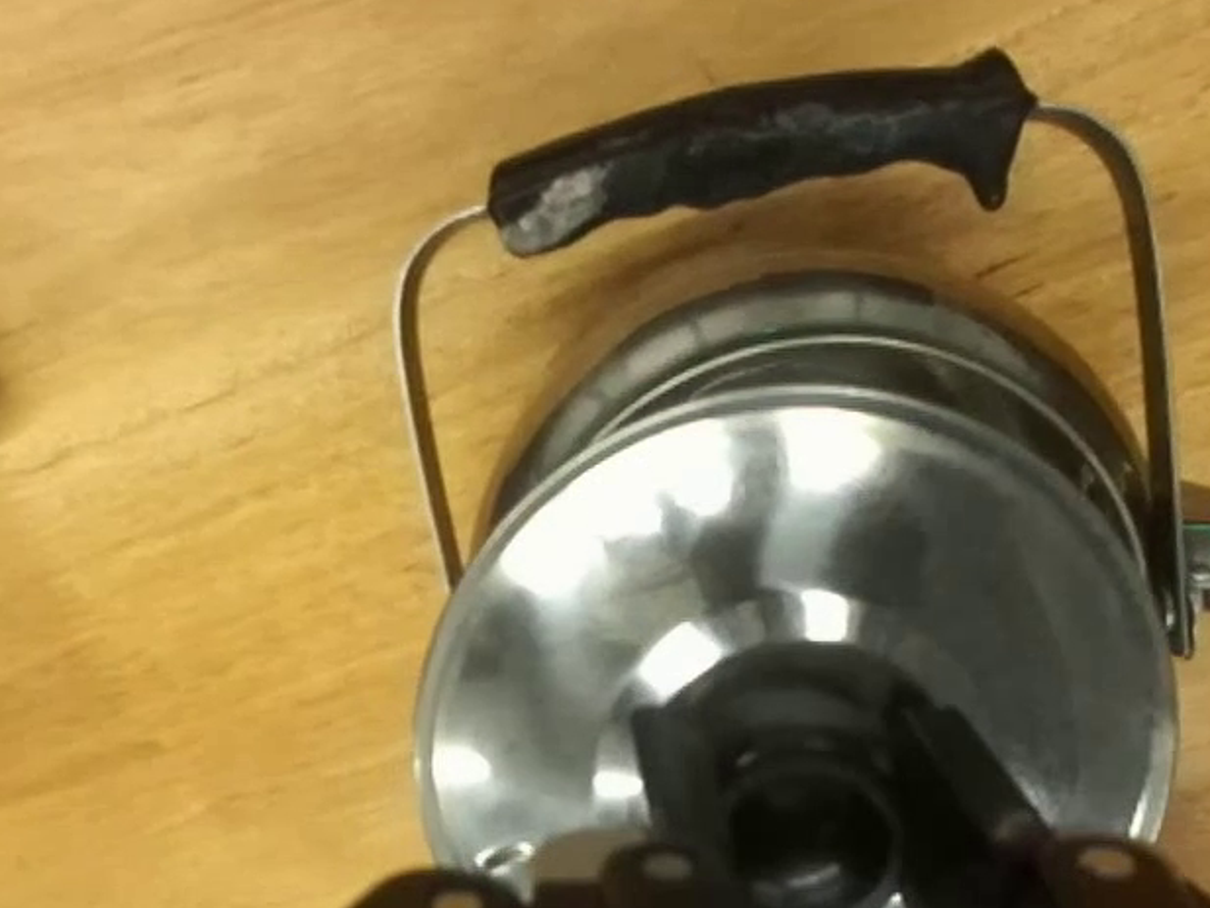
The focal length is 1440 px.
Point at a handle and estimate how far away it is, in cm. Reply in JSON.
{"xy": [736, 144], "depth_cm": 19.9}
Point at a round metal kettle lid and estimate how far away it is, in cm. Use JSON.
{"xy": [797, 516], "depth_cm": 17.0}
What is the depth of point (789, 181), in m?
0.202
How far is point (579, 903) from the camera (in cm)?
12.7
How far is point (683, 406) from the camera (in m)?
0.169
